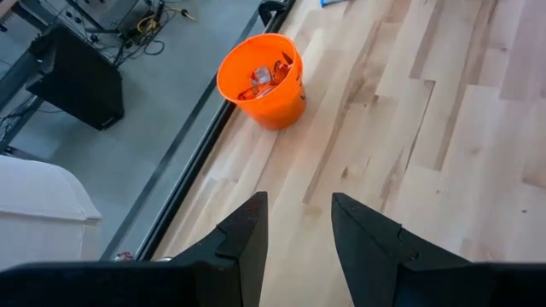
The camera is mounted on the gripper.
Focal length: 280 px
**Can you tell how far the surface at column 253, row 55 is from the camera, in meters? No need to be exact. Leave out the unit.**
0.52

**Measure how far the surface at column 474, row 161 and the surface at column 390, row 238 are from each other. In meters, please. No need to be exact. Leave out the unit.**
0.40

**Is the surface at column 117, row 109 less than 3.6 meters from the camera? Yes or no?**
yes

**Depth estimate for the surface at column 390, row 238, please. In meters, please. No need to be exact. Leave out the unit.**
0.07

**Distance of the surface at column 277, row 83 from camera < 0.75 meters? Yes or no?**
yes

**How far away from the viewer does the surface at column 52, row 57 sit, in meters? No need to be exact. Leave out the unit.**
1.79

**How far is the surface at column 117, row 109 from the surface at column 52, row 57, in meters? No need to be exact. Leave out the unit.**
0.51

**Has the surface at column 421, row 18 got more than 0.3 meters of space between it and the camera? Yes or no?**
yes

